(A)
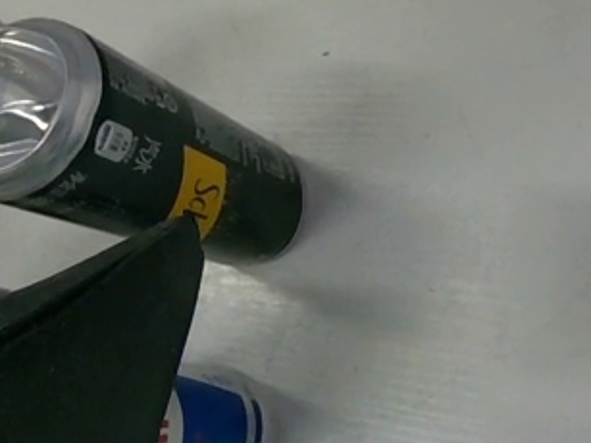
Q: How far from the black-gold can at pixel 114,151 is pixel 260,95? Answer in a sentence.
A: My estimate is 14.8 cm.
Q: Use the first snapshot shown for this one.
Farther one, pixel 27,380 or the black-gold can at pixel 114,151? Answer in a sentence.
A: It would be the black-gold can at pixel 114,151.
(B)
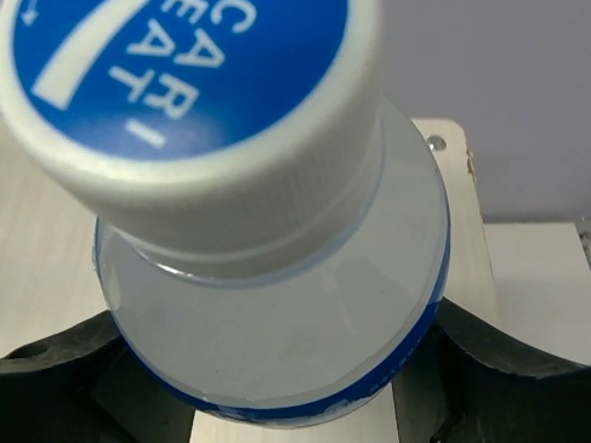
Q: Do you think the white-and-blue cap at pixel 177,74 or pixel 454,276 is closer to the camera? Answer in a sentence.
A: The white-and-blue cap at pixel 177,74 is the nearer one.
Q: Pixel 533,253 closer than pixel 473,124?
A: no
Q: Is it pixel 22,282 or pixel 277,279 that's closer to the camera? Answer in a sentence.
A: Pretty sure it's pixel 277,279.
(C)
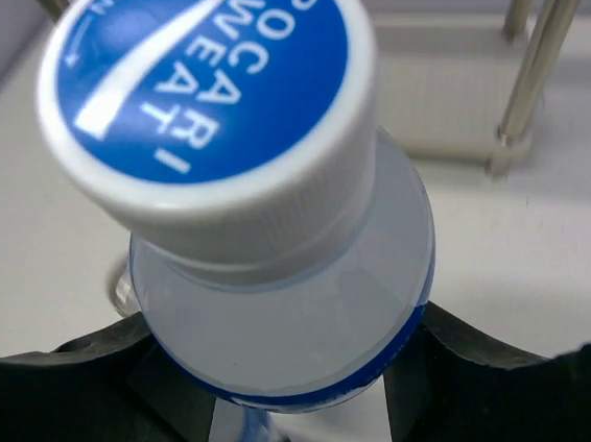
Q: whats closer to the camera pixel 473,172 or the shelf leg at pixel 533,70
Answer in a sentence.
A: Pretty sure it's the shelf leg at pixel 533,70.
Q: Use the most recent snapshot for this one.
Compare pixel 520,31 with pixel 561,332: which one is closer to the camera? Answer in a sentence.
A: Pixel 561,332 sits closer.
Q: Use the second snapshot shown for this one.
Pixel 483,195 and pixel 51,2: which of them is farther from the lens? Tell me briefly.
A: Farther: pixel 483,195
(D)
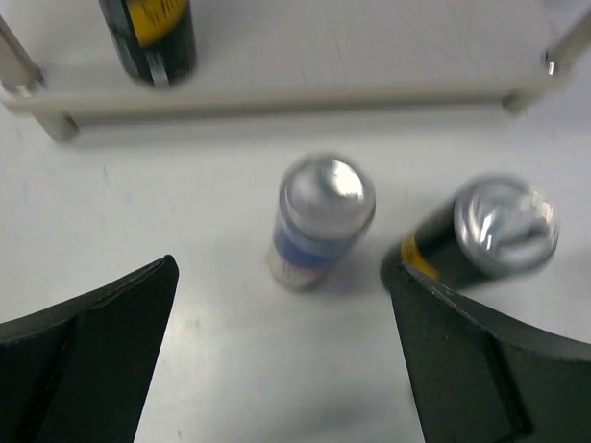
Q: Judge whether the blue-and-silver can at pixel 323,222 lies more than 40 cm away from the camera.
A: no
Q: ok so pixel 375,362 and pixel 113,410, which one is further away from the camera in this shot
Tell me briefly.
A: Farther: pixel 375,362
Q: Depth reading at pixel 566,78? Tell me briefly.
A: Estimated at 35.5 cm.
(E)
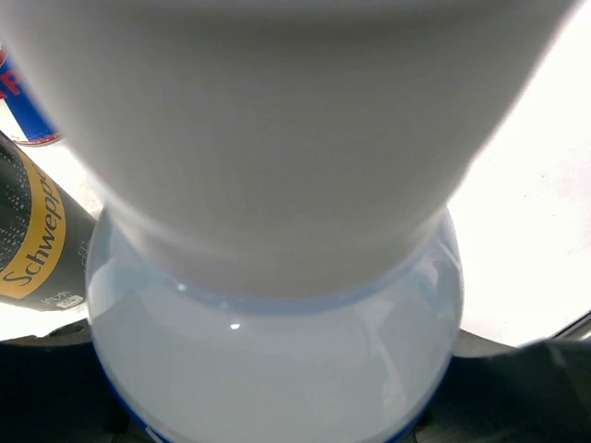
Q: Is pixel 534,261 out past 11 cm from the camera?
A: yes
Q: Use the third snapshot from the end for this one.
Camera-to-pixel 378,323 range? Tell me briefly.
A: 8.6 cm.
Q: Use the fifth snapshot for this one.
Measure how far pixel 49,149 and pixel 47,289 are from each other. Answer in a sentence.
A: The distance is about 11.3 cm.
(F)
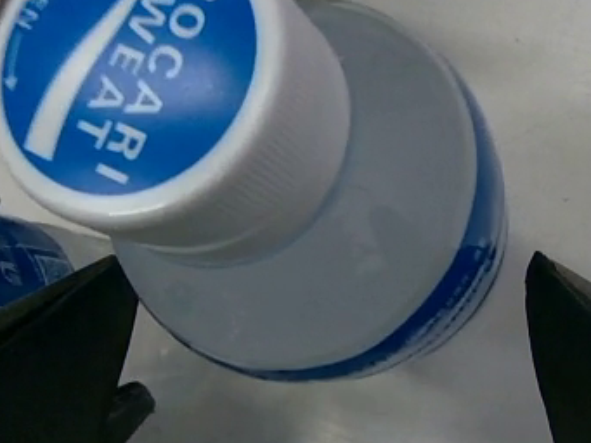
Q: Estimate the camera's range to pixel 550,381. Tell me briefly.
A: Maybe 12.9 cm.
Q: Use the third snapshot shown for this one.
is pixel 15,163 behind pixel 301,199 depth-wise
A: yes
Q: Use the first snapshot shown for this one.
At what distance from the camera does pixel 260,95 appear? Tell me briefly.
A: 37.0 cm, roughly.
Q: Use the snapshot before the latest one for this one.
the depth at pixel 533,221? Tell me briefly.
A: Approximately 25.3 cm.
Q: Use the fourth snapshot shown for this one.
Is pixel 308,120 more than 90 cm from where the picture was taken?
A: no
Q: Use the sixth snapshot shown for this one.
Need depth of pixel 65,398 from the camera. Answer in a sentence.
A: It's about 12.1 cm away.
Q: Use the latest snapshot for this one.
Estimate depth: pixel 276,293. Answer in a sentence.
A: The camera is 8.9 cm from pixel 276,293.
